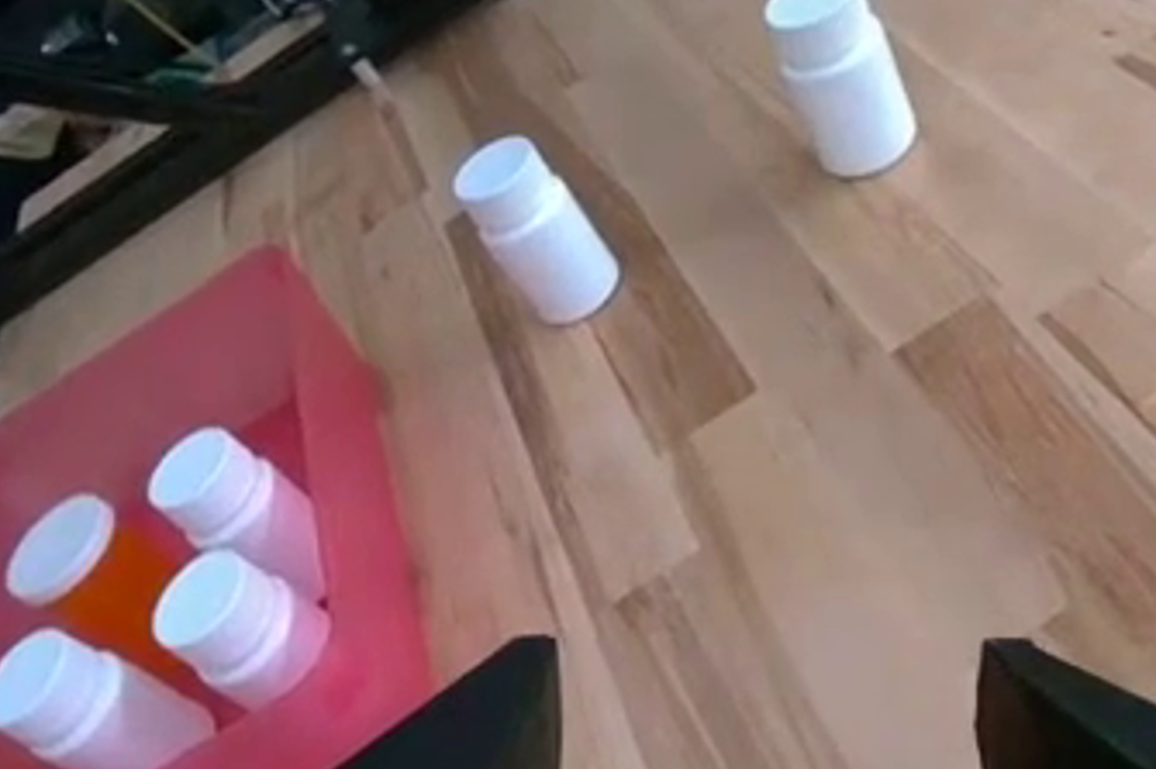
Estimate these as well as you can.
A cursor meant for the white-capped bottle @ 557,260 was placed on the white bottle @ 94,715 by mistake. Which direction, as seen in this photo, corrects it: left or right?
right
If the gripper drifted off the white bottle @ 94,715 and ended up over the white-capped bottle @ 557,260, which way did it drift, left or right?
right
